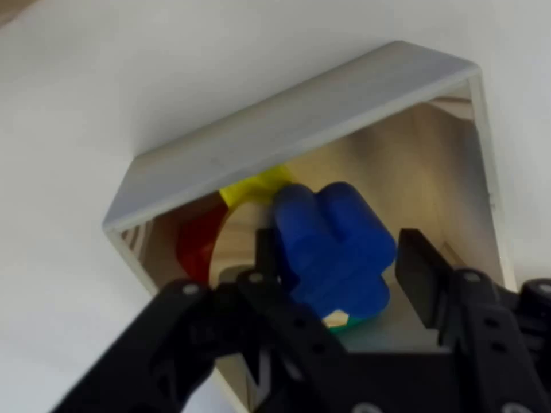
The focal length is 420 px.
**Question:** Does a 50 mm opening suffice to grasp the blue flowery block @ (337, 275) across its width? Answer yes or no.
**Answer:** Yes

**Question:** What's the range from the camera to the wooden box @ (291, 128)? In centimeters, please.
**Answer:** Roughly 14.7 cm from the viewpoint.

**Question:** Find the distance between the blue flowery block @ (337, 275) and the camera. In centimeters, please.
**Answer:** That's 14.1 cm.

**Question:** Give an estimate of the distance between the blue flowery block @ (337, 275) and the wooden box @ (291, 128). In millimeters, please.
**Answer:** roughly 53 mm

